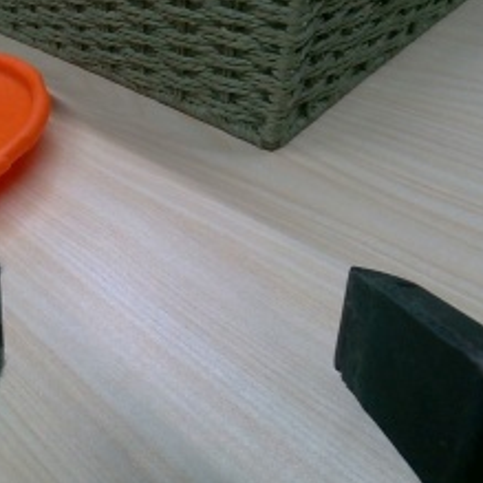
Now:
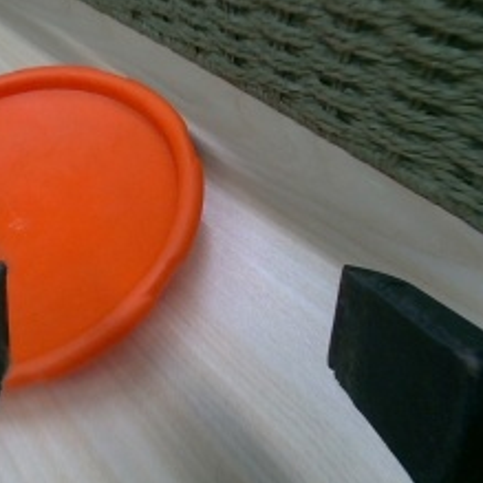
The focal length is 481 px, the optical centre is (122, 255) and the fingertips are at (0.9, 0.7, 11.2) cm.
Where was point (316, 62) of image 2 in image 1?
[126, 35]
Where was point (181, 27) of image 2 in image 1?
[46, 30]
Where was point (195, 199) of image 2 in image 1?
[43, 116]
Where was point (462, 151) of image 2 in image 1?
[209, 77]
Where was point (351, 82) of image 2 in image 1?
[146, 44]
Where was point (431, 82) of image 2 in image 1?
[183, 33]
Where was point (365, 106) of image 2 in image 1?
[157, 61]
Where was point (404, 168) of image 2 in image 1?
[187, 102]
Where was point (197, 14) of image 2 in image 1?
[54, 16]
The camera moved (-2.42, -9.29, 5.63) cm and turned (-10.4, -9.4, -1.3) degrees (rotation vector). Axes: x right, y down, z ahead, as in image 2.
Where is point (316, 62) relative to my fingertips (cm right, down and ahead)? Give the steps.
Match in image 1: (126, 35)
Lens distortion: small
With the camera's turn undone = (126, 35) rotated by (10.4, 9.4, 1.3) degrees = (218, -86)
Parallax in y = -86 − 62 = -148 px
Pixels from centre = -86 − 255 = -341 px
Depth = (focal length × move down − pixels from centre × move ahead) ÷ parallax = (481 × (-9.29) − (-341) × 5.63) ÷ (-148) = (-4468.49 − (-1919.83)) ÷ (-148) = -2548.66 ÷ (-148) = 17.2 cm
Right of the camera = (x − centre x) × depth ÷ focal length = (316 − 122) × 17.2 ÷ 481 = 6.9 cm
Down from the camera = (y − centre y) × depth ÷ focal length = (62 − 255) × 17.2 ÷ 481 = -6.9 cm
Offset = (right, down, depth) − fingertips = (6.9, -6.9, 17.2) − (0.9, 0.7, 11.2) = (6.0, -7.6, 6.0) cm
Would the fingertips close on that exact spot? no
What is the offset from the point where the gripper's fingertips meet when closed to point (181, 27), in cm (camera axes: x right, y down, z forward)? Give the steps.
Match in image 1: (46, 30)
Lens distortion: small
With the camera's turn undone = (46, 30) rotated by (10.4, 9.4, 1.3) degrees = (128, -85)
Parallax in y = -85 − 27 = -112 px
Pixels from centre = -85 − 255 = -340 px
Depth = (focal length × move down − pixels from centre × move ahead) ÷ parallax = (481 × (-9.29) − (-340) × 5.63) ÷ (-112) = (-4468.49 − (-1914.2)) ÷ (-112) = -2554.29 ÷ (-112) = 22.8 cm
Right of the camera = (x − centre x) × depth ÷ focal length = (181 − 122) × 22.8 ÷ 481 = 2.8 cm
Down from the camera = (y − centre y) × depth ÷ focal length = (27 − 255) × 22.8 ÷ 481 = -10.8 cm
Offset = (right, down, depth) − fingertips = (2.8, -10.8, 22.8) − (0.9, 0.7, 11.2) = (1.9, -11.5, 11.6) cm
Would the fingertips close on that exact spot? no
